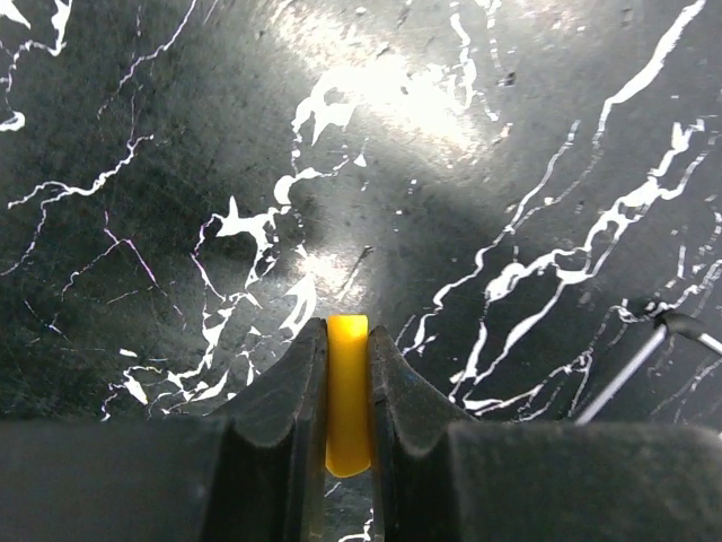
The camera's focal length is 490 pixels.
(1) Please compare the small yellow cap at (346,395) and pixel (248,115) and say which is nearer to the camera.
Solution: small yellow cap at (346,395)
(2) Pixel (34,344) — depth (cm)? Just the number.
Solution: 16.5
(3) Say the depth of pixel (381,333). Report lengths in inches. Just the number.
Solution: 5.3
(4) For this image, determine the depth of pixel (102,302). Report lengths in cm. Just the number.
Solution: 16.6
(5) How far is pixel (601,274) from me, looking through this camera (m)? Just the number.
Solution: 0.225
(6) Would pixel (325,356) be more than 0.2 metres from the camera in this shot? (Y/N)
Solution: N
